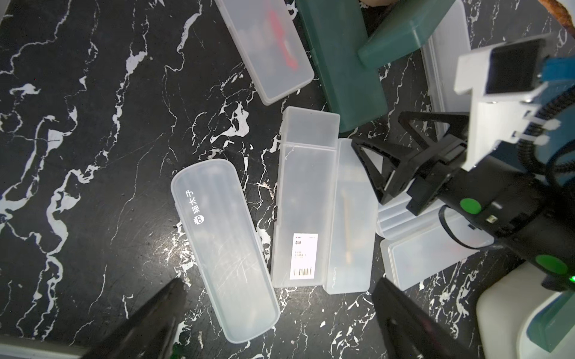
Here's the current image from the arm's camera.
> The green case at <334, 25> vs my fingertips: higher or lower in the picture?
Higher
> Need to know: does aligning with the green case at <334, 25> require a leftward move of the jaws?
No
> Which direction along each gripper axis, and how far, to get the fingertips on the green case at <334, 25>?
Right 65 millimeters; up 129 millimeters; forward 231 millimeters
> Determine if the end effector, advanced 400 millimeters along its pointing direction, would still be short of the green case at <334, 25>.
No
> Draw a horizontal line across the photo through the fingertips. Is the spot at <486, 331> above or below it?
Below
